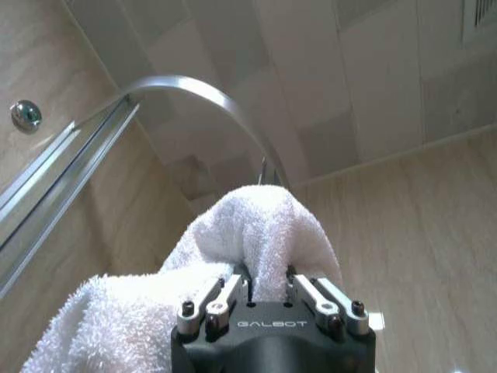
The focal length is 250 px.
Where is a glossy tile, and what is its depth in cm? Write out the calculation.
Position in the image: (380, 44)
Opposite edges: (349, 82), (418, 77)
Size in pixels = sqrt((418 - 349)^2 + (82 - 77)^2) = 69 px
Real size: about 31.7 cm
Depth = focal length * real size / size in pixels = 250 * 31.7 / 69 = 114.9 cm
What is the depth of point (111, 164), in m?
1.348
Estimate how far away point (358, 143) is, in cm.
140.5
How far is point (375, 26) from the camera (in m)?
1.099
